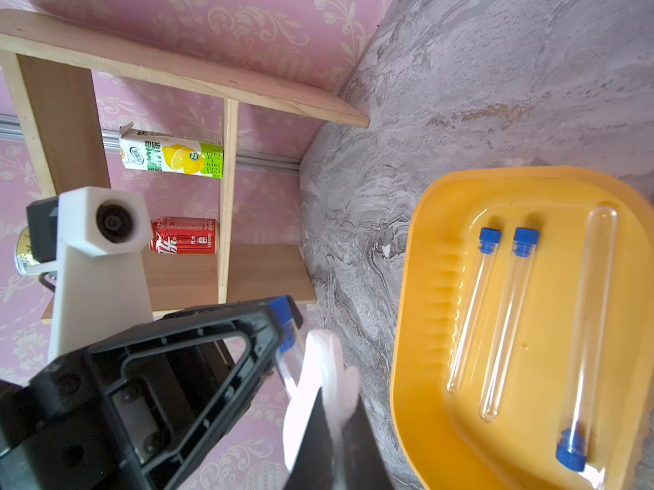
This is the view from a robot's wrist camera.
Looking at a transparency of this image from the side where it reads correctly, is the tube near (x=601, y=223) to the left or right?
right
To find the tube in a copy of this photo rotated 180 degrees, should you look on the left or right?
left
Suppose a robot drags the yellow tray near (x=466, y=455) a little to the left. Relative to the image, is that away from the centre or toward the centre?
toward the centre
